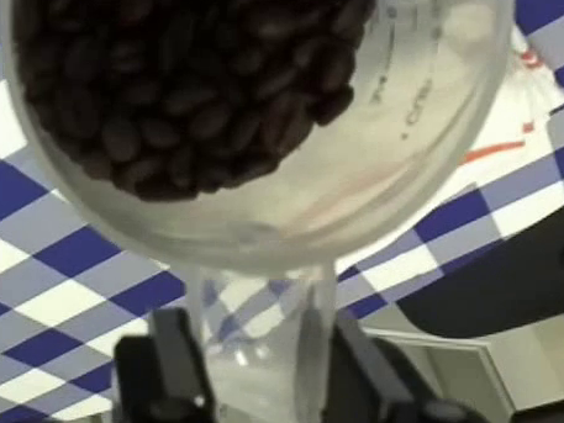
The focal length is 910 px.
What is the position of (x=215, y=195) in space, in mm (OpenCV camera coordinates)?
(-14, -3, 185)

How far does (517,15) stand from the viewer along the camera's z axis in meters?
0.441

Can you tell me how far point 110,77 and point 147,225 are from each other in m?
0.030

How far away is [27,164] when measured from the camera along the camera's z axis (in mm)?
410

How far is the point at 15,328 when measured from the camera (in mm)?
528

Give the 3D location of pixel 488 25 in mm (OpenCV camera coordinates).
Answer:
(33, -31, 165)

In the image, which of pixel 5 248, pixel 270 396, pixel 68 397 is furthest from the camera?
pixel 68 397

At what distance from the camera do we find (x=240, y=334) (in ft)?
0.525

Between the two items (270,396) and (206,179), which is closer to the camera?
(270,396)

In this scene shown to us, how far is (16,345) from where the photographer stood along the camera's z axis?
21.51 inches

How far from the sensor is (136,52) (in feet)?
0.573

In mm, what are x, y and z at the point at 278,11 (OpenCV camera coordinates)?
(-1, -37, 177)

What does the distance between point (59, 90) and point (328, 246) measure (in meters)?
0.061

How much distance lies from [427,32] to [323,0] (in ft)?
0.066

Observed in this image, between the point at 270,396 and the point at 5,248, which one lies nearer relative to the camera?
the point at 270,396

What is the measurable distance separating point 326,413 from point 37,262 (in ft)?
1.099

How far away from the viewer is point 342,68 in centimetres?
18.2

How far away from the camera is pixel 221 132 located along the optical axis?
0.589ft

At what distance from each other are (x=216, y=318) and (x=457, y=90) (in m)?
0.058

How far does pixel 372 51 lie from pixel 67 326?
0.400 m

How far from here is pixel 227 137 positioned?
0.591 ft

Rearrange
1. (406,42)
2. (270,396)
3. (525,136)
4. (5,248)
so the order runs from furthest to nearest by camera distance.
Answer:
(525,136)
(5,248)
(406,42)
(270,396)

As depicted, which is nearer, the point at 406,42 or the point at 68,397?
the point at 406,42
